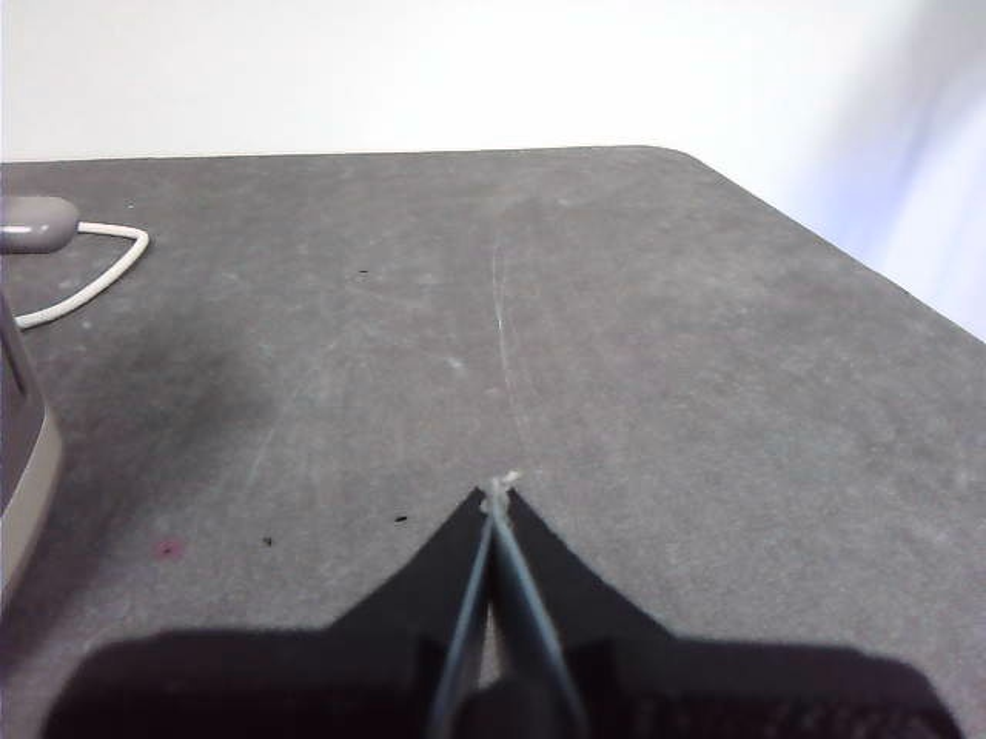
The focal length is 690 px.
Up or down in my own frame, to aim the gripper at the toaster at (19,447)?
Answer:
The gripper should go down.
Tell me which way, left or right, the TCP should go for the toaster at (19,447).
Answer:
Left.
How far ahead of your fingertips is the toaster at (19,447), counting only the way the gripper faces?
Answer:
About 10.0 centimetres along the axis.
